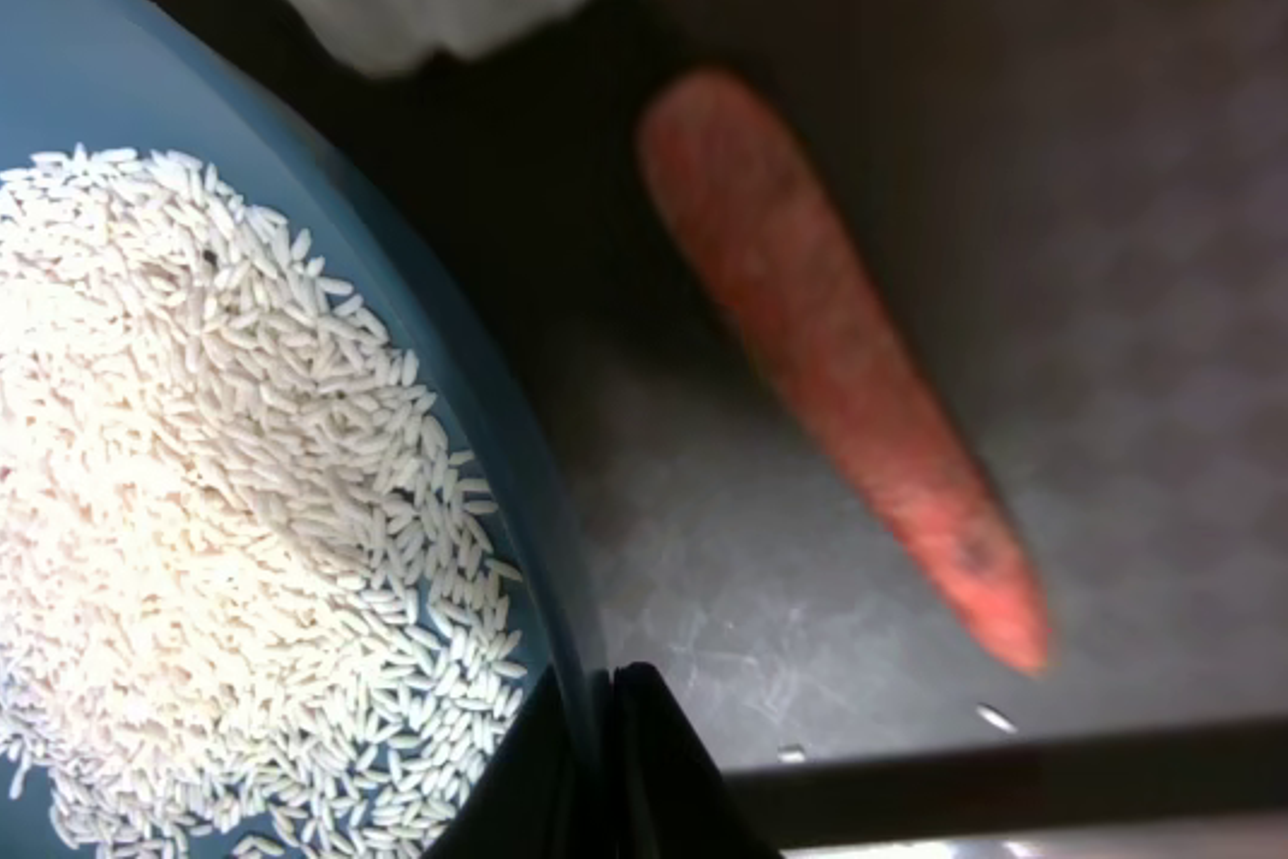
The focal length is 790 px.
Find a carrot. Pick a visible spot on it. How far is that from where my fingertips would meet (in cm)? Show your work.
Where the fingertips would meet: at (584, 704), depth ≈ 9.5 cm
Carrot: at (747, 212), depth ≈ 14.2 cm
Forward = object depth - fingertip depth = 14.2 - 9.5 = 4.7 cm
Right of the fingertips ≈ 2.9 cm
Down from the fingertips ≈ -7.3 cm
Total distance = √(forward² + right² + down²) = √(4.7² + 2.9² + (-7.3)²) = 9.2 cm
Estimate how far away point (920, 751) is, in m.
0.169
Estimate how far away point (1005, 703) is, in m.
0.164
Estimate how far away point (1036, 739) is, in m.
0.163
